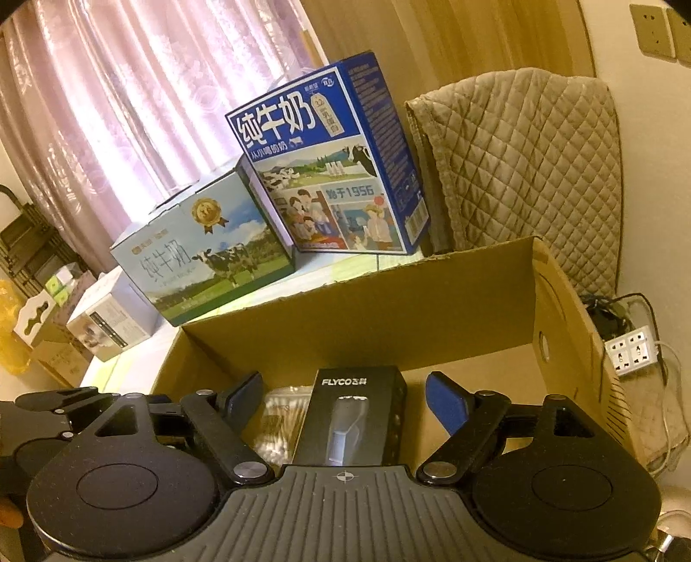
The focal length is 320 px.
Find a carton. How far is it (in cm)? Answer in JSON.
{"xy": [324, 143], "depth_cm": 37.5}
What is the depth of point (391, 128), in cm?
37.7
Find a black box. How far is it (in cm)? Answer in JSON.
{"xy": [353, 420], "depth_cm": 25.3}
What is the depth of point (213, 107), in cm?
111.1
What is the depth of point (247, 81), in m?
1.051
